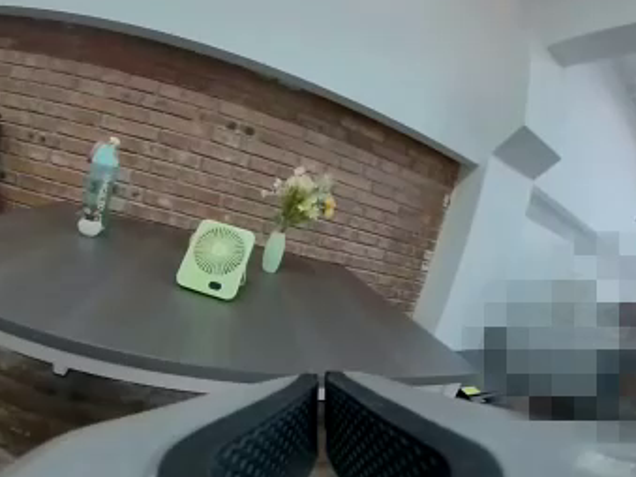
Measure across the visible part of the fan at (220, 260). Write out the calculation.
Real size ≈ 13.9 cm
Opposite edges: (186, 250), (246, 268)
Size in pixels = sqrt((246 - 186)^2 + (268 - 250)^2) = 63 px
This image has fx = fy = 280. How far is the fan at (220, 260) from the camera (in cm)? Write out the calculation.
Distance from the camera = focal length * real size / size in pixels = 280 * 13.9 / 63 = 61.8 cm
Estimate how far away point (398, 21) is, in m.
1.035
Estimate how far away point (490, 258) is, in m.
1.378
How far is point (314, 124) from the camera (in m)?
1.148
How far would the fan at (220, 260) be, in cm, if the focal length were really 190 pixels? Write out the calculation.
Distance from the camera = focal length * real size / size in pixels = 190 * 13.9 / 63 = 41.9 cm
